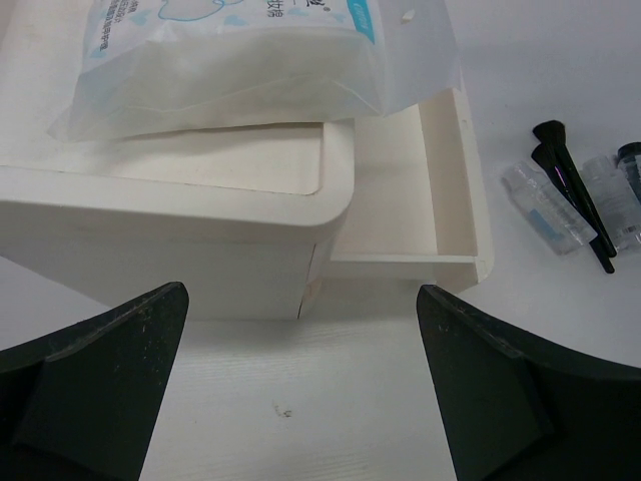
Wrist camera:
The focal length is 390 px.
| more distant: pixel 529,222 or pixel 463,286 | Pixel 529,222 |
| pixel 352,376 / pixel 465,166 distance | 22.2 cm |
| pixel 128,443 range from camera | 10.6 cm |
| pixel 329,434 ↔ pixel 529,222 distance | 32.9 cm |
